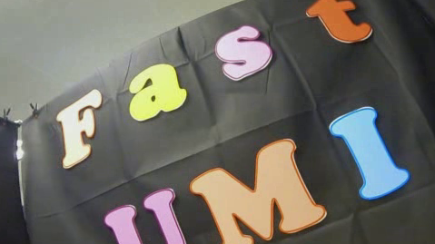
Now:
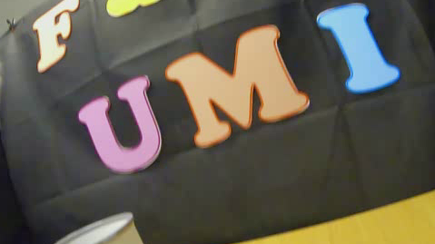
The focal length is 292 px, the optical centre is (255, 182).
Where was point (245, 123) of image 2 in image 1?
[267, 236]
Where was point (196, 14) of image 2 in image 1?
[216, 125]
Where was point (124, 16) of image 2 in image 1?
[147, 121]
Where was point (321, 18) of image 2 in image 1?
[334, 126]
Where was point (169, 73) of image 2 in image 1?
[193, 187]
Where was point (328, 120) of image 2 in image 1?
[344, 227]
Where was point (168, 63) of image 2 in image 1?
[192, 176]
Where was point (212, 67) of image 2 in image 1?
[234, 182]
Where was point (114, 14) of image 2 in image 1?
[137, 118]
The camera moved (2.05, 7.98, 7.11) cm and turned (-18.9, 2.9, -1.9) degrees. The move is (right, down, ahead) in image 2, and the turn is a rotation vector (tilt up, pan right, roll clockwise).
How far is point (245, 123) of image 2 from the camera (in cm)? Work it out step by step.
Same point in image 1: (267, 236)
Lens distortion: too large to triangulate
Estimated depth ≈ 84.2 cm
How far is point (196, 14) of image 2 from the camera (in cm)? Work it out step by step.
Same point in image 1: (216, 125)
Lens distortion: too large to triangulate
Estimated depth ≈ 76.3 cm
